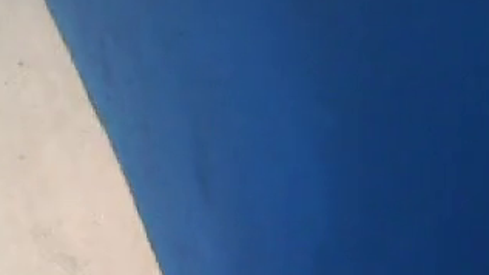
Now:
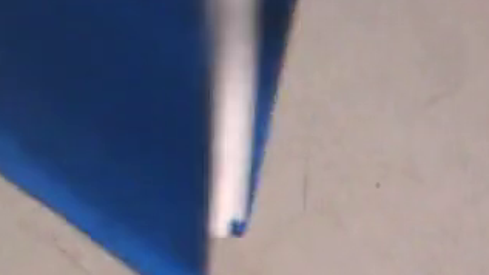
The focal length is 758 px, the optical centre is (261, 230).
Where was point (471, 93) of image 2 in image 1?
out of view
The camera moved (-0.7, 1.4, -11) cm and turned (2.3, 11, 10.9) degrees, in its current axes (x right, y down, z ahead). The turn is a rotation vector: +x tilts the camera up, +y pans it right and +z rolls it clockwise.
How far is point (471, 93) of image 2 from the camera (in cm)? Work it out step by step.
In image 1: out of view, so can't triangulate
Estimated depth ~ 24.0 cm
